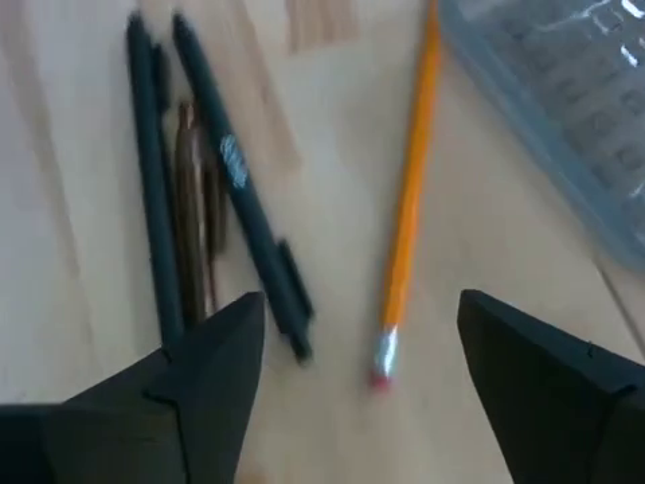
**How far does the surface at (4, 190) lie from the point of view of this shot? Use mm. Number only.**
167

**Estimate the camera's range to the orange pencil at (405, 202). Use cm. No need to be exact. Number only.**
16

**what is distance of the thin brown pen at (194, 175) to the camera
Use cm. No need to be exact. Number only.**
16

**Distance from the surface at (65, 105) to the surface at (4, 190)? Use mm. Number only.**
40

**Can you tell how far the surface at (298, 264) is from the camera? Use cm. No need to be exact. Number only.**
16

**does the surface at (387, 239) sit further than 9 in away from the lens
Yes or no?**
No.

